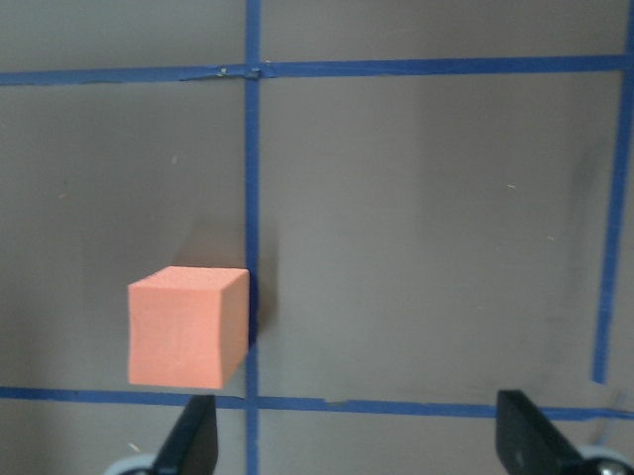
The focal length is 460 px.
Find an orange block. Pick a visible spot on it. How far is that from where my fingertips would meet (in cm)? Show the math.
Where the fingertips would meet: pixel (353, 404), depth ≈ 16.0 cm
Orange block: pixel (188, 311), depth ≈ 27.3 cm
Ahead = object depth − fingertip depth = 27.3 − 16.0 = 11.3 cm
Right of the fingertips ≈ -8.9 cm
Down from the fingertips ≈ -1.5 cm
Total distance = √(ahead² + right² + down²) = √(11.3² + (-8.9)² + (-1.5)²) = 14.5 cm
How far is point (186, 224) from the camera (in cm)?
33.0
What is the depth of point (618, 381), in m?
0.317
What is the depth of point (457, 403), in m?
0.329
